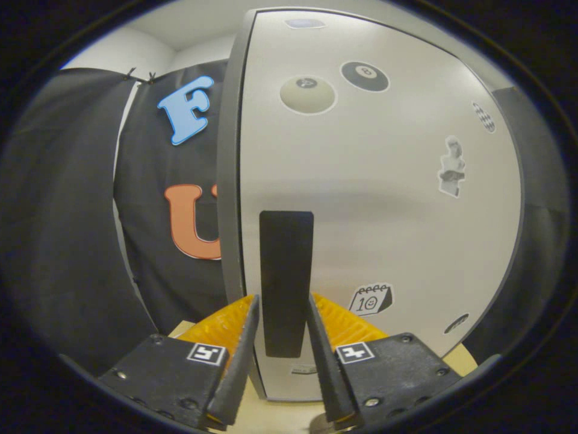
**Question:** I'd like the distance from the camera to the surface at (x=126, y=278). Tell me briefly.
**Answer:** In camera coordinates, the surface at (x=126, y=278) has a depth of 0.542 m.

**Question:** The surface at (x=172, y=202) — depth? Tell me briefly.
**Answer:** The range from the camera to the surface at (x=172, y=202) is 0.577 m.

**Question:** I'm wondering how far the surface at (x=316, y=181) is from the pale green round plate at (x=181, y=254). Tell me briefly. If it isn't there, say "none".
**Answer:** none

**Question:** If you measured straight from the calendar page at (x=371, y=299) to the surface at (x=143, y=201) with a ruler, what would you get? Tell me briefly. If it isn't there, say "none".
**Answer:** The calendar page at (x=371, y=299) and the surface at (x=143, y=201) sit about 0.766 m from each other.

